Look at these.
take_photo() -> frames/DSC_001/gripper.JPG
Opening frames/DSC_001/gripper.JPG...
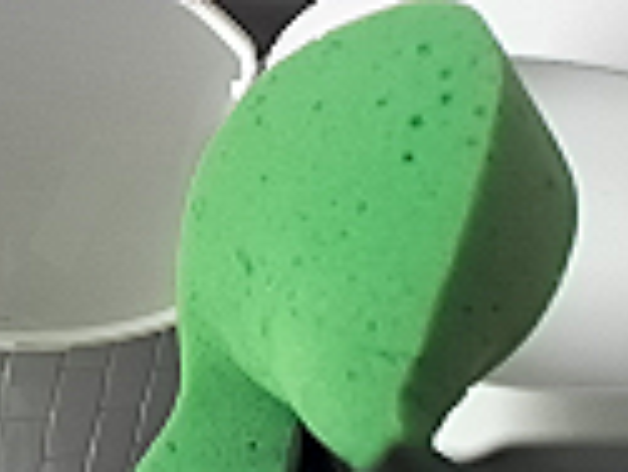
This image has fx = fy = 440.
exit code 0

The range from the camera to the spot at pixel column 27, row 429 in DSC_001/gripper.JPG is 661 millimeters.
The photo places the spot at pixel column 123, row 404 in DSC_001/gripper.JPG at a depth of 754 millimeters.
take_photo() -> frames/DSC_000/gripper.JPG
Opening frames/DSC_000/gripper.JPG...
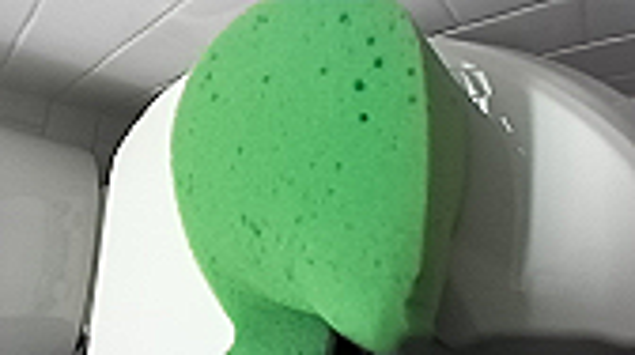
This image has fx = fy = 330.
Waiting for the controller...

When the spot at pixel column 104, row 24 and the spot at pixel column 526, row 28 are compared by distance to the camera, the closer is the spot at pixel column 526, row 28.
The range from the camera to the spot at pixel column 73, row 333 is 449 millimeters.
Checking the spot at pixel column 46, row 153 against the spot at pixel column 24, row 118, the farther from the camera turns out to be the spot at pixel column 24, row 118.
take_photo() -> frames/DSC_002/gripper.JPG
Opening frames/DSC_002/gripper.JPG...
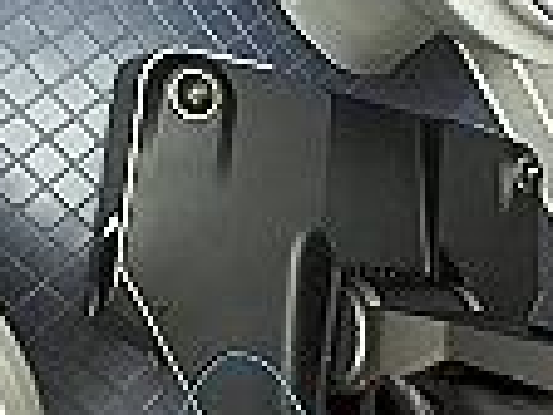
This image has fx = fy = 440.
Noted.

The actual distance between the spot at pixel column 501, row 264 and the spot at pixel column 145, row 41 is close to 669 millimeters.
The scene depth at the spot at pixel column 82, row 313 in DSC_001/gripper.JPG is 399 millimeters.
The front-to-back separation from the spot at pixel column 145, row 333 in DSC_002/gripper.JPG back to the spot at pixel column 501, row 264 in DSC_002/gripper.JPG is 160 millimeters.
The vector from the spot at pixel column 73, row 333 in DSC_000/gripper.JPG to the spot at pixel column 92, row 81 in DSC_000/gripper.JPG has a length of 359 millimeters.
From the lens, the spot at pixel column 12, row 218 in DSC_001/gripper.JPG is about 395 millimeters away.
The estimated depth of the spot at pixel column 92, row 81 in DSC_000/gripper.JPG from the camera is 482 millimeters.
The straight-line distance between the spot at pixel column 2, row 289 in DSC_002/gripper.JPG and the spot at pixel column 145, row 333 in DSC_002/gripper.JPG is 316 millimeters.
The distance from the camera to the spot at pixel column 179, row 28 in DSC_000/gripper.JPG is 331 millimeters.
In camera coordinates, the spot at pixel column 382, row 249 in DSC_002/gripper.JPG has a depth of 599 millimeters.
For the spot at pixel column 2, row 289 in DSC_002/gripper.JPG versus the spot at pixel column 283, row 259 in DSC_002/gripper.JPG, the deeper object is the spot at pixel column 2, row 289 in DSC_002/gripper.JPG.
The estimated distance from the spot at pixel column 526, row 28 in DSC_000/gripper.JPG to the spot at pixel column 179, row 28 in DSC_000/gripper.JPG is 314 millimeters.
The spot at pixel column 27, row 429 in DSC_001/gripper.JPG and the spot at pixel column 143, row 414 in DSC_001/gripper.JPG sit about 192 millimeters from each other.
